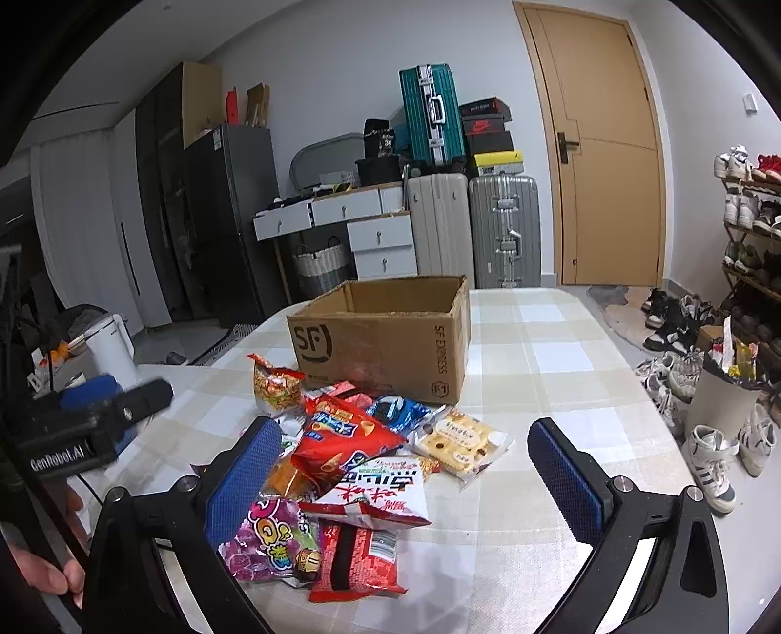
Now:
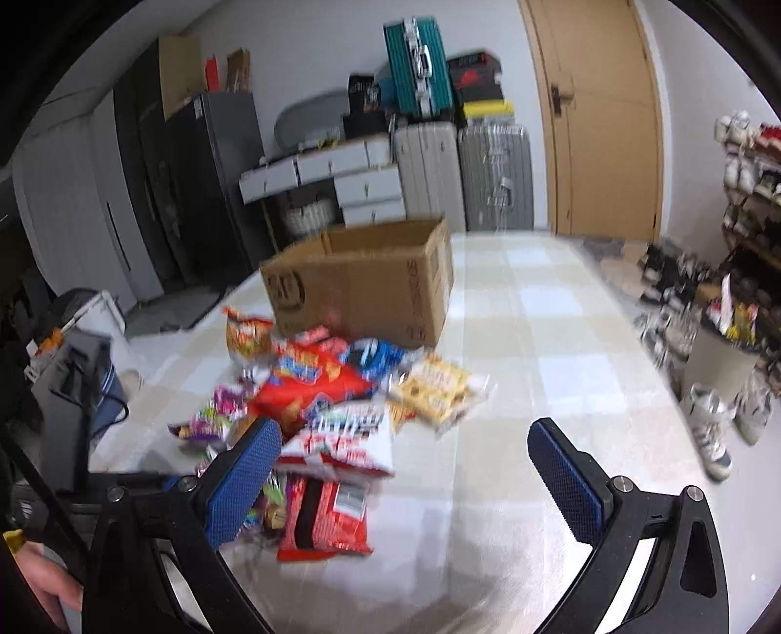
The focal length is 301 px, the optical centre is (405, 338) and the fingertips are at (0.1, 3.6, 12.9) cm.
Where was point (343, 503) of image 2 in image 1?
[377, 548]
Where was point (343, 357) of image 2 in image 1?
[370, 411]
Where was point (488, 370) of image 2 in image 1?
[506, 425]
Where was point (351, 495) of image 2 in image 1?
[383, 540]
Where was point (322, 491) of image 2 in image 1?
[357, 537]
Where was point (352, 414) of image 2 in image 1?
[386, 468]
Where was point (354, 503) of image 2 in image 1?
[386, 547]
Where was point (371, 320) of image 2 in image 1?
[396, 375]
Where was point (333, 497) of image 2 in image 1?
[367, 542]
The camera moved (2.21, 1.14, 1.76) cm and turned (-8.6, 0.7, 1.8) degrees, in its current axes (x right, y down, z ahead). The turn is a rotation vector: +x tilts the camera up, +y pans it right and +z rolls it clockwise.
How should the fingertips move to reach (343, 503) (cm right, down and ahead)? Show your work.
In image 1: (377, 548)
Lens distortion: too large to triangulate
Estimated depth ≈ 16.5 cm
Right of the camera ≈ -3.9 cm
Down from the camera ≈ 10.4 cm
Offset = (right, down, depth) - fingertips = (-3.9, 10.4, 16.5) - (0.1, 3.6, 12.9) = (-4.0, 6.8, 3.6) cm
Between the fingers? no
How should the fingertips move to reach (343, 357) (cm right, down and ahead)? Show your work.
In image 1: (370, 411)
Lens distortion: small
Corrected for the turn = (370, 411) rotated by (8.6, -0.7, -1.8) degrees = (369, 366)
Parallax in x = 369 - 343 = 26 px
Pixels from centre = 369 - 405 = -36 px
Depth = (focal length · move right - pixels from centre · move ahead) / parallax = (301 · 2.21 - (-36) · 1.76) / 26 = (665.21 - (-63.36)) / 26 = 728.57 / 26 = 28.0 cm
Right of the camera = (x - centre x) · depth / focal length = (343 - 405) · 28.0 / 301 = -5.8 cm
Down from the camera = (y - centre y) · depth / focal length = (357 - 338) · 28.0 / 301 = 1.8 cm
Offset = (right, down, depth) - fingertips = (-5.8, 1.8, 28.0) - (0.1, 3.6, 12.9) = (-5.9, -1.8, 15.1) cm
Between the fingers? no
